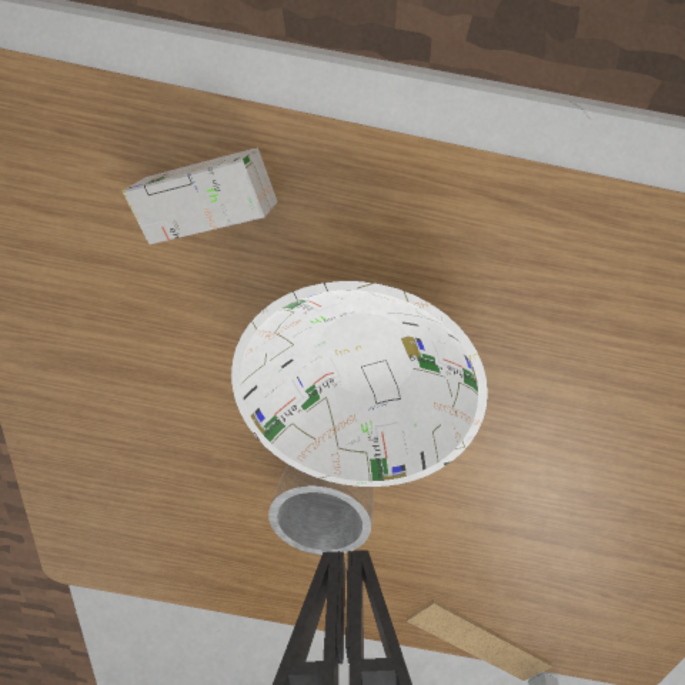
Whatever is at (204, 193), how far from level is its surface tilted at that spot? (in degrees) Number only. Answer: 0
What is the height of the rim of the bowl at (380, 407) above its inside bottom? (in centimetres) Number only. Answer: 3
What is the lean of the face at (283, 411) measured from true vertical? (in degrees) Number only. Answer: 40
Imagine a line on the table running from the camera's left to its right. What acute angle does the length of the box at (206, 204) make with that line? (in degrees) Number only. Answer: 17
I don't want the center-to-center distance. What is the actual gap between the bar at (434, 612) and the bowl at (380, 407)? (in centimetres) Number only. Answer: 17
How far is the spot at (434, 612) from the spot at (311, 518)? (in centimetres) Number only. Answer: 14
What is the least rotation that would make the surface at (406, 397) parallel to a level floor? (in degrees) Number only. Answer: 43
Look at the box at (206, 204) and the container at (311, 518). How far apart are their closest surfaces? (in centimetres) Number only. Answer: 14
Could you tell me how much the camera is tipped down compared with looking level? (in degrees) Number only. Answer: 57
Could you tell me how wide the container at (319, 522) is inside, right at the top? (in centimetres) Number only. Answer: 5
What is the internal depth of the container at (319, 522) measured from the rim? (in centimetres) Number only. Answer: 3
